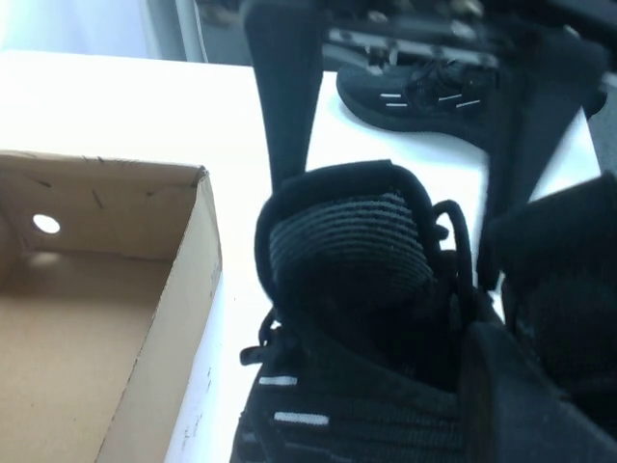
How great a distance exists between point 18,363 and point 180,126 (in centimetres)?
34.7

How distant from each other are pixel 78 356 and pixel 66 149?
305mm

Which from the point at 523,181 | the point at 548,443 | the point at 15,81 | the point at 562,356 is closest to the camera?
the point at 548,443

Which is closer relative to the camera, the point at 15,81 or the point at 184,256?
the point at 184,256

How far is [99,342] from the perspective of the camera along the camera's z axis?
0.510m

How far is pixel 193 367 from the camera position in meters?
0.499

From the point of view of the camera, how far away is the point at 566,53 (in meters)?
0.169

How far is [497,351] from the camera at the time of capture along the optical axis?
0.097 metres

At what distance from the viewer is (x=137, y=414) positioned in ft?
1.202

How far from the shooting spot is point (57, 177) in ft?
1.651

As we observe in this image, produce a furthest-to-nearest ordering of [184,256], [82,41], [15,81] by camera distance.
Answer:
[82,41], [15,81], [184,256]

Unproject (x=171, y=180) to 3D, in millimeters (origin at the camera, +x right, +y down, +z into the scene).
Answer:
(-111, -53, 485)

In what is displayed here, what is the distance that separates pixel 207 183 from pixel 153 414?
7.18 inches

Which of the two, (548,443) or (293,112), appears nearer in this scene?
(548,443)

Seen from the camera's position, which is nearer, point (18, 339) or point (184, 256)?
point (184, 256)

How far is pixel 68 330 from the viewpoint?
0.519 meters

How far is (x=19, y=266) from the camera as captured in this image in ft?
1.871

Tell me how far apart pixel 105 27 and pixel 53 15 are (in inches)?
6.43

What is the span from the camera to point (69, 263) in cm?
57.0

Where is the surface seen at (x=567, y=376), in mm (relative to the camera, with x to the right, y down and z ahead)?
(43, 22, 97)

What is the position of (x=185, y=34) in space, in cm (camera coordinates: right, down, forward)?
(-27.8, -48.9, 136.9)

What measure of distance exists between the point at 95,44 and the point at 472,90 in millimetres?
753

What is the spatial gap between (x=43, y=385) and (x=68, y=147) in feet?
1.073
